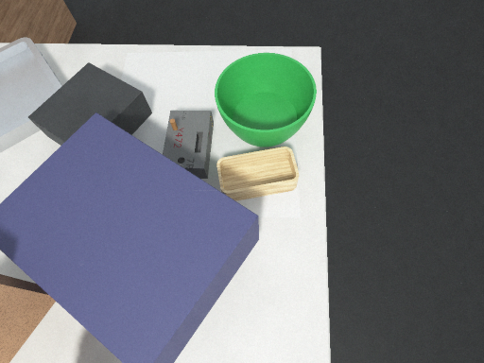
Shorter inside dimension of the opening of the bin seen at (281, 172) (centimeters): 3.9
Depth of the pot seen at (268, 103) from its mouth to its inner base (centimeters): 5.2
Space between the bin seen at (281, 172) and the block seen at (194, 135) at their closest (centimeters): 1.3
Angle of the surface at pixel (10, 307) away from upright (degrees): 0
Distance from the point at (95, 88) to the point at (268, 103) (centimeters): 21.8
